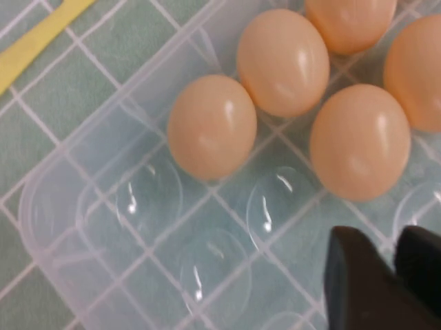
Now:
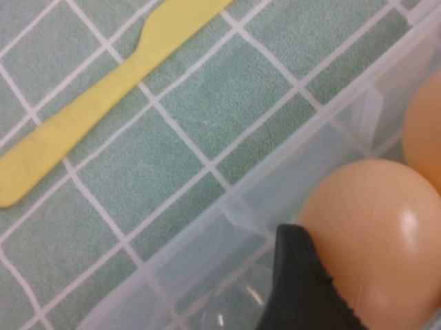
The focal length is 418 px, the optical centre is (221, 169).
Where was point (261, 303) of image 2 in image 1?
[159, 182]
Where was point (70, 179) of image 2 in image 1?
[16, 101]
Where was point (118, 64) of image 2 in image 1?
[49, 13]
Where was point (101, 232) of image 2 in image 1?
[42, 140]
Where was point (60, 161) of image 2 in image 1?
[8, 89]
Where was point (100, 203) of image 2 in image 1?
[41, 119]
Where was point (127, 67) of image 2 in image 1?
[55, 15]
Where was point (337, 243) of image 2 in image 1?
[186, 123]
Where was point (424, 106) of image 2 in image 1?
[244, 40]
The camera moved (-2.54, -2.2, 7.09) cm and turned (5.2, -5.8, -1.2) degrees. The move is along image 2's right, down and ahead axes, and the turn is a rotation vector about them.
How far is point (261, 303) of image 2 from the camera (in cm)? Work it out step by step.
Match in image 1: (159, 182)
Lens distortion: small
Corrected for the turn = (159, 182) rotated by (-5.2, 5.8, 1.2) degrees = (201, 219)
Disparity in y = 219 − 303 = -84 px
Pixels from centre = 219 − 169 = 50 px
Depth = (focal length × move down − pixels from centre × move ahead) / disparity = (418 × (-2.2) − 50 × 7.09) / (-84) = (-919.6 − 354.5) / (-84) = -1274.1 / (-84) = 15.2 cm
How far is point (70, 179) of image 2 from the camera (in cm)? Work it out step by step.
Match in image 1: (16, 101)
Lens distortion: small
Corrected for the turn = (16, 101) rotated by (-5.2, 5.8, 1.2) degrees = (69, 138)
Disparity in y = 138 − 179 = -41 px
Pixels from centre = 138 − 169 = -31 px
Depth = (focal length × move down − pixels from centre × move ahead) / disparity = (418 × (-2.2) − (-31) × 7.09) / (-41) = (-919.6 − (-219.79)) / (-41) = -699.81 / (-41) = 17.1 cm
